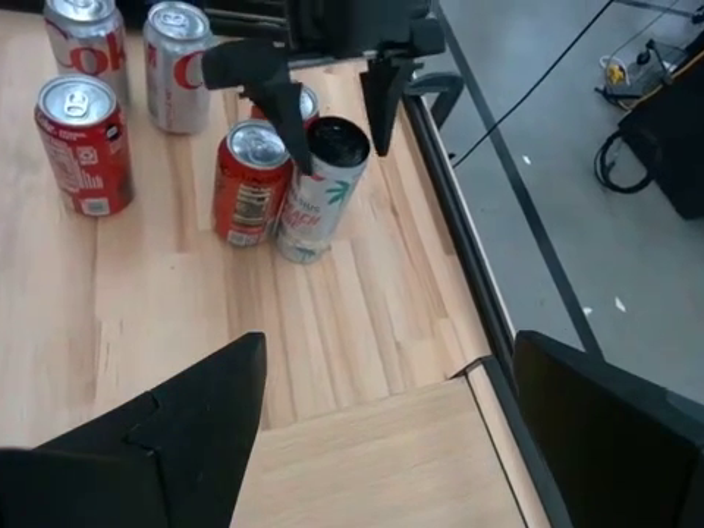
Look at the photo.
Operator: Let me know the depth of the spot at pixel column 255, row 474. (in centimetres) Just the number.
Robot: 25.7
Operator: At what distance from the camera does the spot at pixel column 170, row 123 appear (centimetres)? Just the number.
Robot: 51.5
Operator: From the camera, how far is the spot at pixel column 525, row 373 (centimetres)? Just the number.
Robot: 10.1
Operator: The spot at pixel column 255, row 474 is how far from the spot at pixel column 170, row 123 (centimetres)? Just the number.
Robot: 39.8
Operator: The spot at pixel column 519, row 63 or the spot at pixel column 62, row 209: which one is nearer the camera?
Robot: spot at pixel column 62, row 209
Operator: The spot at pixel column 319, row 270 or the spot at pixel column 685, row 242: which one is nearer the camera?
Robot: spot at pixel column 319, row 270
